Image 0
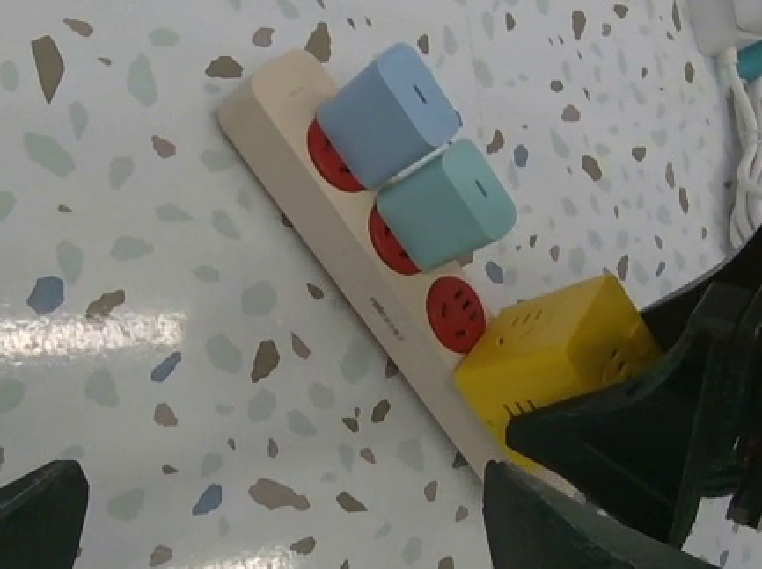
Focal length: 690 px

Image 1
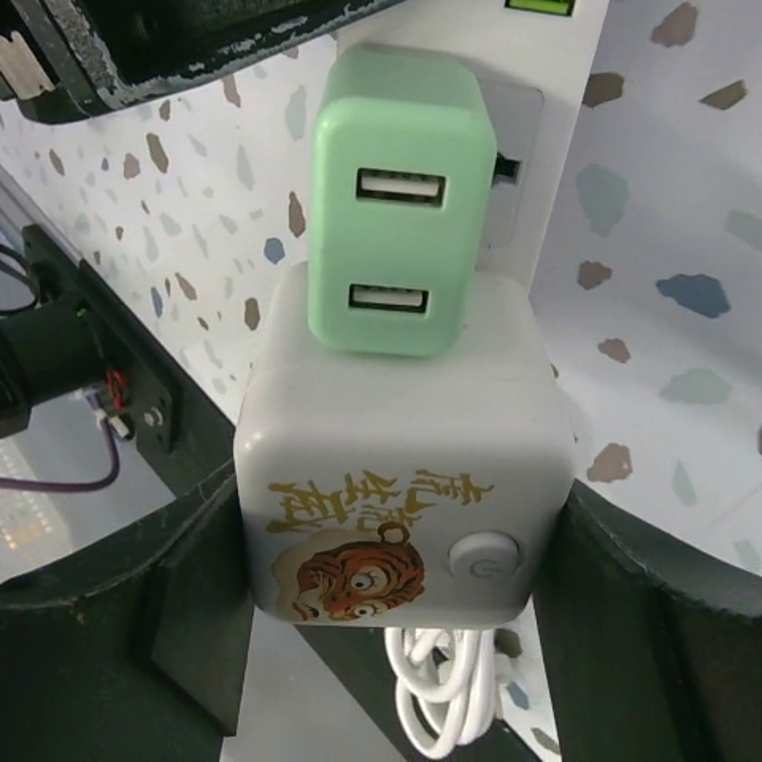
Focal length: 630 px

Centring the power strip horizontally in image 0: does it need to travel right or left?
Right

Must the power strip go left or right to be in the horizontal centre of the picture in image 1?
Left

